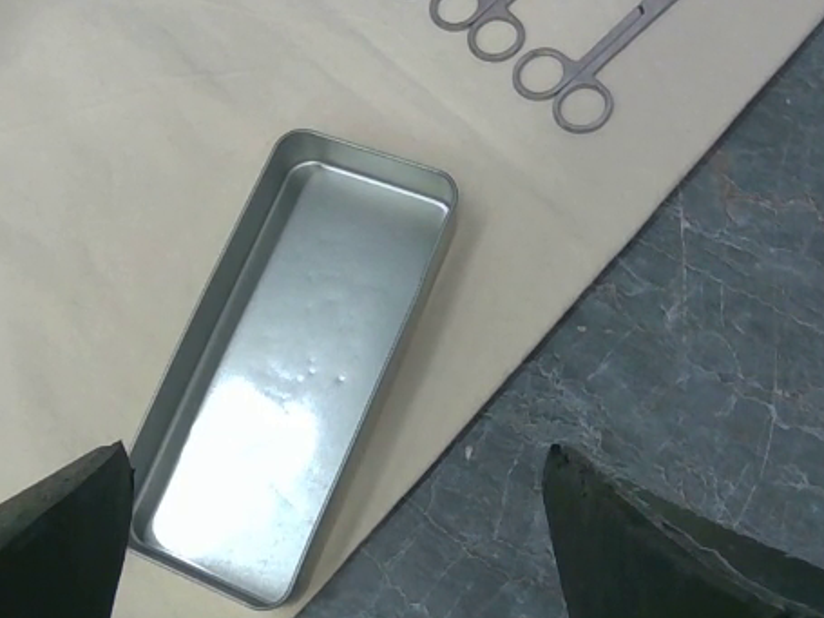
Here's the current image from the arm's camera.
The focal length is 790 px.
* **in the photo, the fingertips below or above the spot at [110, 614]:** above
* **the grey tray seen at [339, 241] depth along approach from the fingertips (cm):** 19.9
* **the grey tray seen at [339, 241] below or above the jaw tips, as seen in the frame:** above
